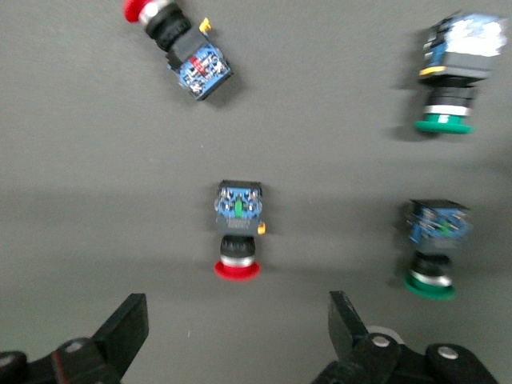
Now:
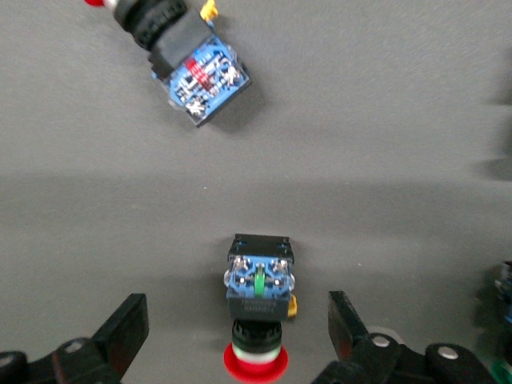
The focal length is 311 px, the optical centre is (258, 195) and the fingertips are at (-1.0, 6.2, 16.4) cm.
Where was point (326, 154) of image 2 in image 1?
[284, 122]
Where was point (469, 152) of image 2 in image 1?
[380, 121]
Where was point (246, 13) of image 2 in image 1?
[230, 27]
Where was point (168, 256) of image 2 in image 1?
[175, 196]
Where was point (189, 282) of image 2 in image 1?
[189, 216]
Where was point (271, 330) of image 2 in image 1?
[247, 242]
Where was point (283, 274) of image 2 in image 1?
[254, 202]
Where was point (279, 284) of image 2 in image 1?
[252, 208]
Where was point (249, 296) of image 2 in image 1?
[231, 217]
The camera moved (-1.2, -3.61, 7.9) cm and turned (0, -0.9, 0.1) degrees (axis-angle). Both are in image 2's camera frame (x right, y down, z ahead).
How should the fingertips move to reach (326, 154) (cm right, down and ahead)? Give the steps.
In image 1: (284, 122)
Lens distortion: small
With the camera's turn undone = (284, 122) rotated by (0, 0.9, -0.1) degrees = (289, 122)
Parallax in x = 289 - 326 = -37 px
Pixels from centre = 289 - 258 = 31 px
Depth = (focal length * move right - pixels from centre * move ahead) / parallax = (311 * (-1.2) - 31 * 7.9) / (-37) = (-373.2 - 244.9) / (-37) = -618.1 / (-37) = 16.7 cm
Right of the camera = (x - centre x) * depth / focal length = (326 - 258) * 16.7 / 311 = 3.7 cm
Down from the camera = (y - centre y) * depth / focal length = (154 - 195) * 16.7 / 311 = -2.2 cm
From the fingertips = (right, down, depth) - fingertips = (3.7, -2.2, 16.7) - (-1.0, 6.2, 16.4) = (4.7, -8.4, 0.3) cm
Would closing now pinch that exact spot? no
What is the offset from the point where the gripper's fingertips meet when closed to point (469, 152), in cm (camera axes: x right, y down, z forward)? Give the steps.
In image 1: (380, 121)
Lens distortion: small
With the camera's turn undone = (380, 121) rotated by (0, 0.9, -0.1) degrees = (386, 120)
Parallax in x = 386 - 469 = -83 px
Pixels from centre = 386 - 258 = 128 px
Depth = (focal length * move right - pixels from centre * move ahead) / parallax = (311 * (-1.2) - 128 * 7.9) / (-83) = (-373.2 - 1011.2) / (-83) = -1384.4 / (-83) = 16.7 cm
Right of the camera = (x - centre x) * depth / focal length = (469 - 258) * 16.7 / 311 = 11.3 cm
Down from the camera = (y - centre y) * depth / focal length = (152 - 195) * 16.7 / 311 = -2.3 cm
From the fingertips = (right, down, depth) - fingertips = (11.3, -2.3, 16.7) - (-1.0, 6.2, 16.4) = (12.3, -8.5, 0.3) cm
Would closing now pinch that exact spot? no
